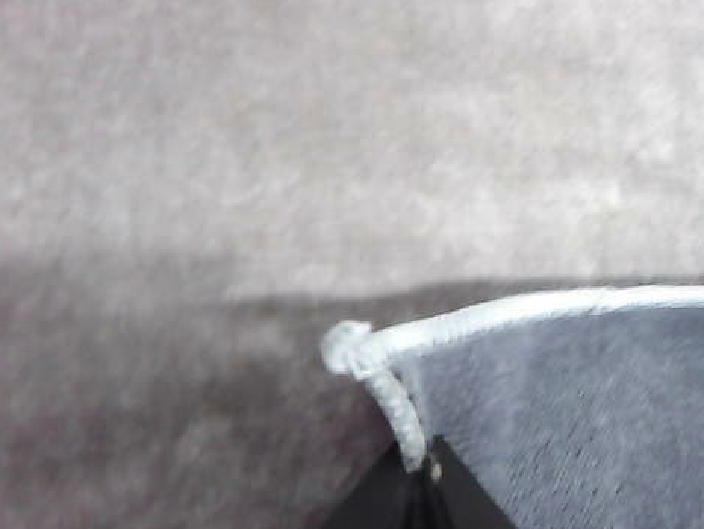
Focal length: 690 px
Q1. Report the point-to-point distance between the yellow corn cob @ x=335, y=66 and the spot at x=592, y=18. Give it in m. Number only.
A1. No yellow corn cob in view.

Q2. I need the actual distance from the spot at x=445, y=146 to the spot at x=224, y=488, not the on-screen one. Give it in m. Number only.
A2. 0.095

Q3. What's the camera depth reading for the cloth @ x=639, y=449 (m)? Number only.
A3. 0.184

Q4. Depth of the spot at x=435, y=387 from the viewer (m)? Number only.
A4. 0.152

